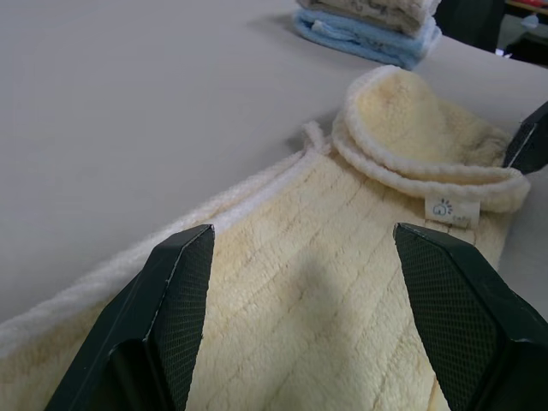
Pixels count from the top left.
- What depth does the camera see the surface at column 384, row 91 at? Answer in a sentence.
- The camera sees the surface at column 384, row 91 at a depth of 8.3 inches.
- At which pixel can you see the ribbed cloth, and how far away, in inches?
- column 291, row 300, 4.9 inches
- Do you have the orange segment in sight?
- Nope.
